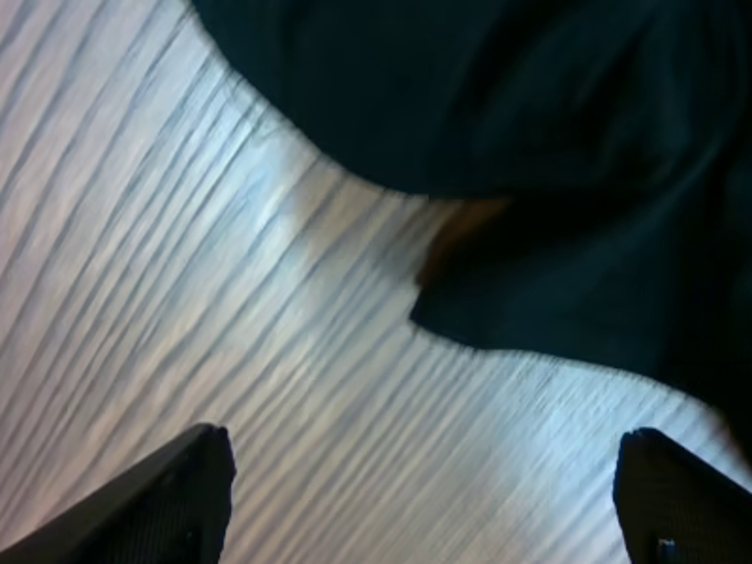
Operator: How far must the end effector travel sideways and vertically to aim directly at the black cloth at 719,74? Tell me briefly.
Robot: I'd say 0.088 m to the right and 0.039 m up.
Operator: How far forward until the jaws are level with the black cloth at 719,74? Tell me briefly.
Robot: Close to 0.114 m.
